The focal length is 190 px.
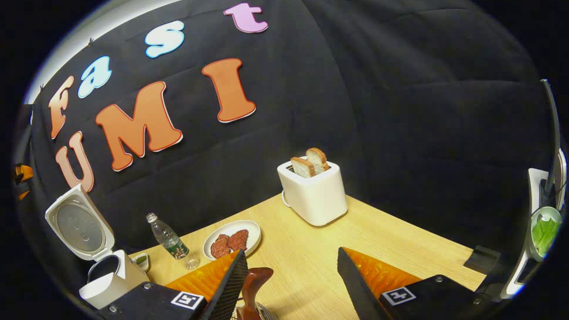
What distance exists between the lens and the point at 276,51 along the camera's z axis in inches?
27.93

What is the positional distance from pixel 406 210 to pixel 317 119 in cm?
61.4

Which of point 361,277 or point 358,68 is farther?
point 358,68

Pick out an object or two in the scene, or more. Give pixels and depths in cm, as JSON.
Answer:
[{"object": "plate", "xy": [253, 234], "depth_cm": 49.4}, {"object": "wooden table", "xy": [316, 282], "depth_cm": 27.7}, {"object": "wooden spoon", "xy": [251, 300], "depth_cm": 15.8}, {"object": "toaster", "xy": [314, 194], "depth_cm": 40.4}]

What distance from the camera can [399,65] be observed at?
528 millimetres

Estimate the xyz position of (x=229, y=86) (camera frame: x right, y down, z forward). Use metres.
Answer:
(-0.217, -0.329, 0.669)

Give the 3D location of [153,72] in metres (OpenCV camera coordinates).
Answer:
(-0.528, -0.404, 0.539)

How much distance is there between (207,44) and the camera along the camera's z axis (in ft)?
1.968

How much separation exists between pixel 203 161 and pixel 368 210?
0.598 m

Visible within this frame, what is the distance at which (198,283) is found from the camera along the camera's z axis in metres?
0.081

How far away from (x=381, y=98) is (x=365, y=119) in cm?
14.3

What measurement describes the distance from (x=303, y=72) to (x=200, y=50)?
460 millimetres

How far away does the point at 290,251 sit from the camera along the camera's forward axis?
0.391m

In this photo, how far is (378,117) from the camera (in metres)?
0.709

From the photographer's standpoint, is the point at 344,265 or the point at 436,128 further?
the point at 436,128

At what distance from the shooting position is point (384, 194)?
2.585ft

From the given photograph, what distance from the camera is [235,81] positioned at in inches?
26.61
